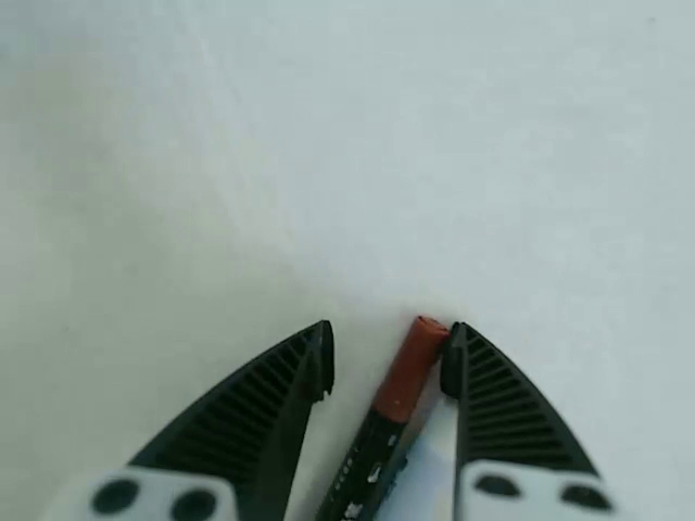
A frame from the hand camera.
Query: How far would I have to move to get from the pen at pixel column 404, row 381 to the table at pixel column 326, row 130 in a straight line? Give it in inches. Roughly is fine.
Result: Somewhere around 3 in.
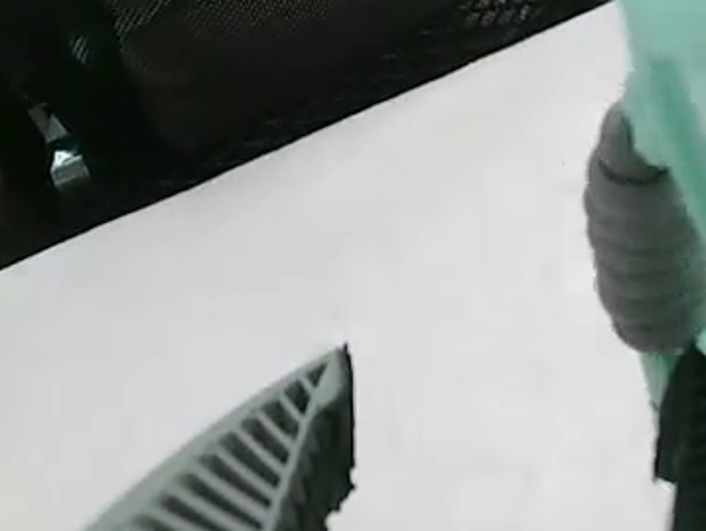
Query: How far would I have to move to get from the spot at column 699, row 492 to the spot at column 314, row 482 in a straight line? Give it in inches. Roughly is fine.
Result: Somewhere around 2 in.
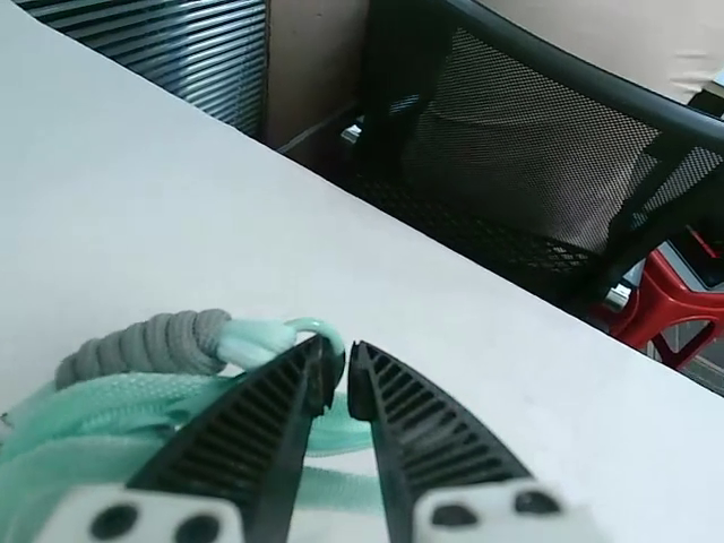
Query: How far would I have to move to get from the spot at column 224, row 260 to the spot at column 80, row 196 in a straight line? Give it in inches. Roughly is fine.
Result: Somewhere around 5 in.
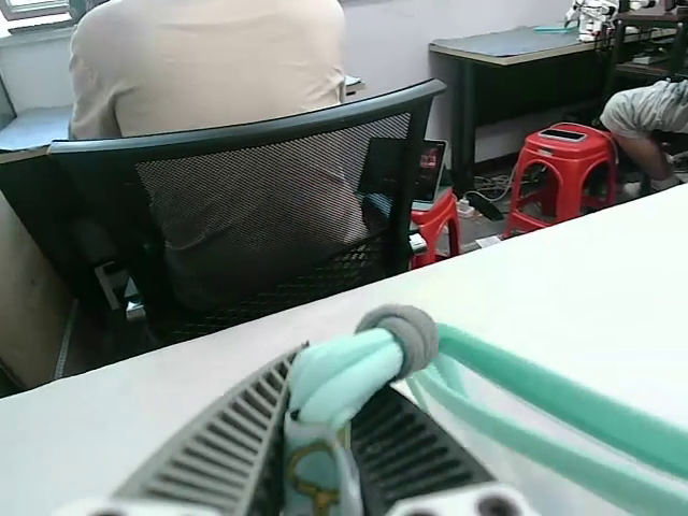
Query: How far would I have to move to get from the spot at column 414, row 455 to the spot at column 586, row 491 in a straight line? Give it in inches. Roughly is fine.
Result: Somewhere around 12 in.
